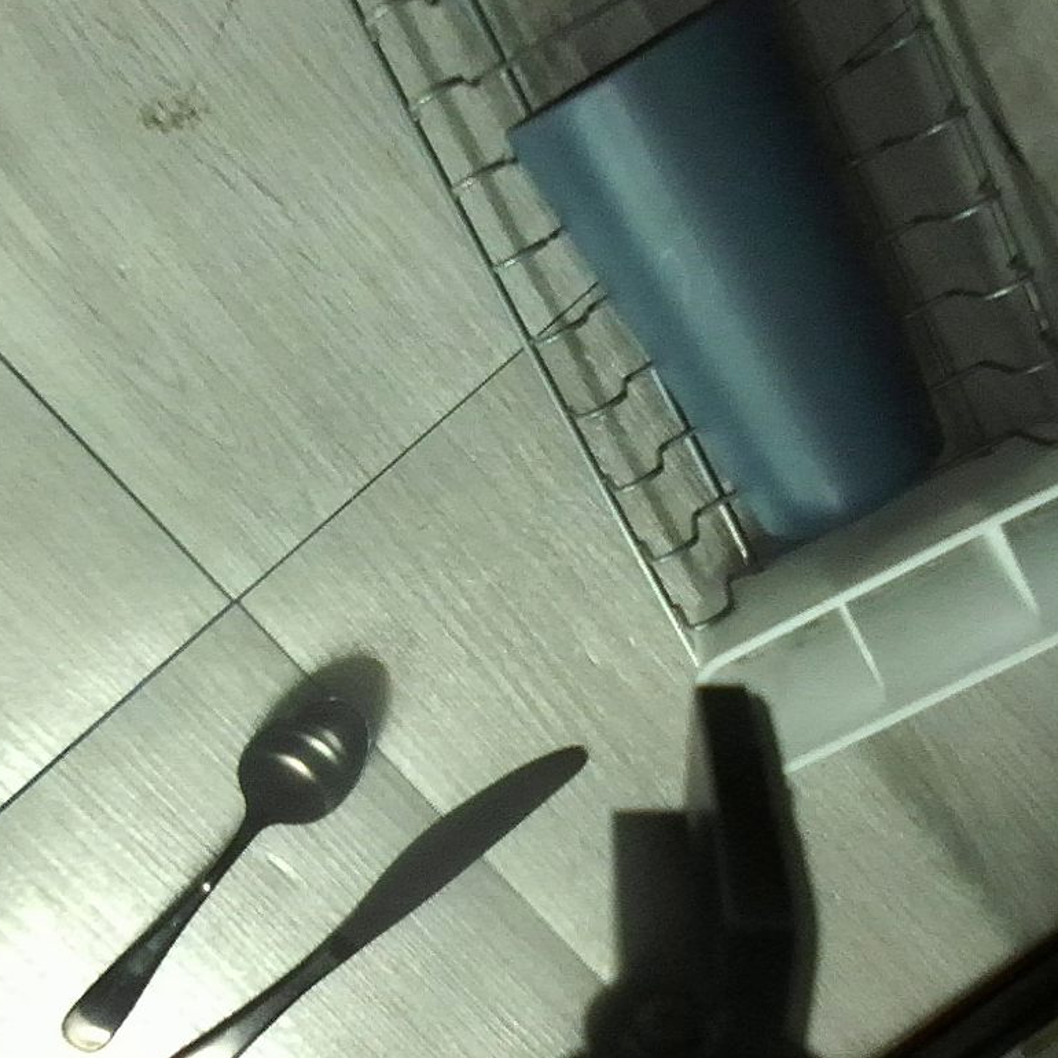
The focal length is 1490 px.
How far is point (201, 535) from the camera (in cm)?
53.7
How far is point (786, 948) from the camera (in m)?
0.114
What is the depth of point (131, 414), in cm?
52.2
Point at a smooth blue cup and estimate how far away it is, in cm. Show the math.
Position in the image: (673, 157)
Edges: (645, 349), (851, 219)
Size in the image = √((851 − 645)² + (349 − 219)²) = 244 px
Actual size ≈ 7.0 cm
Depth = focal length × actual size ÷ size in the image = 1490 × 7.0 ÷ 244 = 42.7 cm
